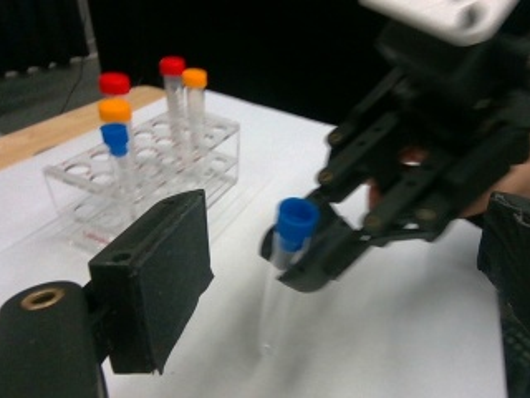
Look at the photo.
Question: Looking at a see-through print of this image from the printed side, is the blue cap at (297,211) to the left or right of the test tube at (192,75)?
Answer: Right.

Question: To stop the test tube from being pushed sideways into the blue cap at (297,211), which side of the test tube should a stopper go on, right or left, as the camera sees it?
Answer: Right.

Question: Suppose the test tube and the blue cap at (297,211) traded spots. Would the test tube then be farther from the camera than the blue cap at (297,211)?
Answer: No.

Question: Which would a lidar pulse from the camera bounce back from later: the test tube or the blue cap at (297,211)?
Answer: The test tube.

